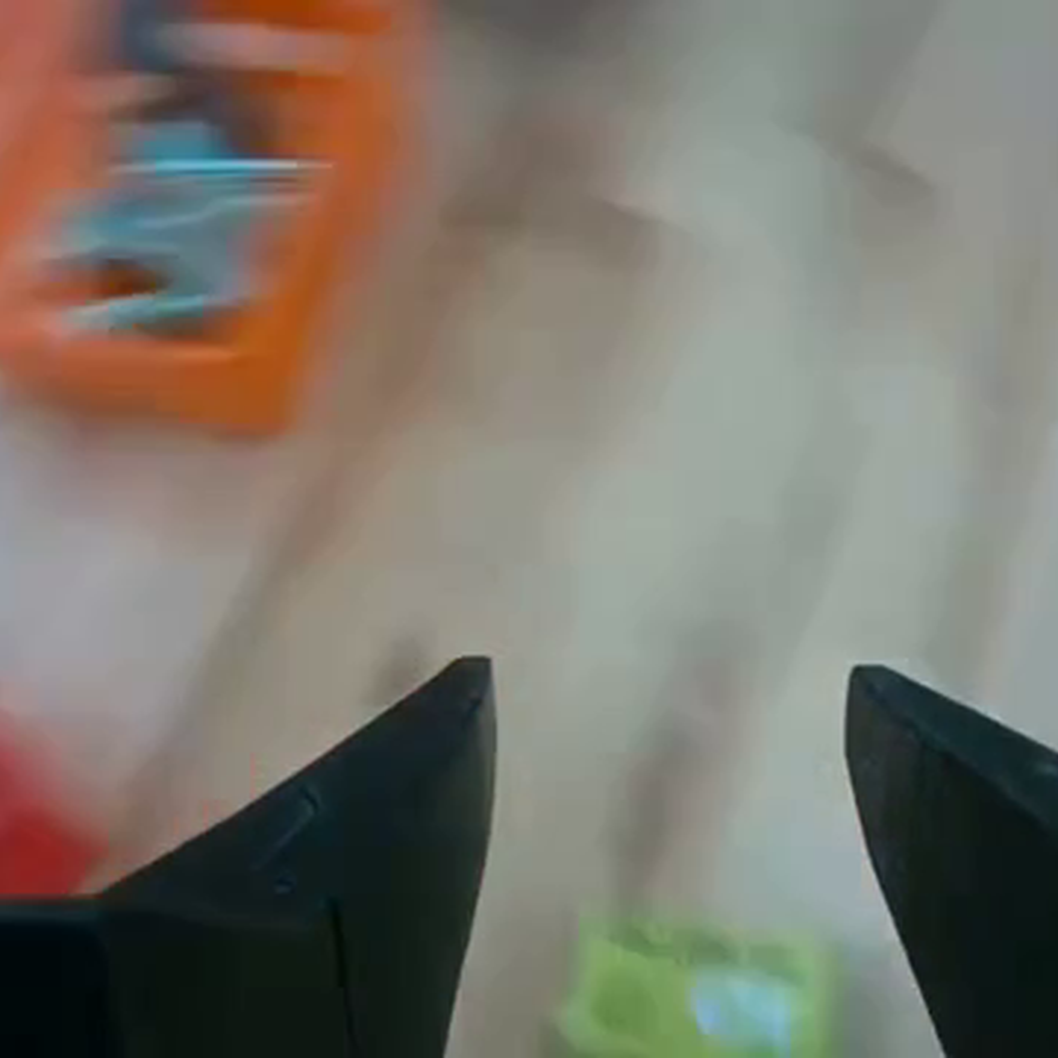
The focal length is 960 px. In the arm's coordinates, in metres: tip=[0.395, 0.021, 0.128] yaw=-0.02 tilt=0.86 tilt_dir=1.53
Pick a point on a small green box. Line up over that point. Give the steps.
Small green box: pixel (686, 988)
Where the gripper would land: (619, 892)
Gap right in the image ≈ 0.014 m
Gap up in the image ≈ -0.021 m
Image right, in the arm's axes = (cos(yaw), sin(yaw)) = (cos(-0.02), sin(-0.02)) = (1.000, -0.020)
Image up, in the arm's axes = (-sin(yaw), cos(yaw)) = (0.020, 1.000)
Move = gap right · image right + gap up · image up = 0.014 · (1.000, -0.020) + (-0.021) · (0.020, 1.000) = (0.014, -0.021) m
Target = tip + move = (0.395, 0.021) + (0.014, -0.021) = (0.409, 0.000) m
Distance to move = √(0.014² + (-0.021)²) = 0.025 m
Lined up already (within 0.02 m)? 0.025 ≥ 0.02, so no
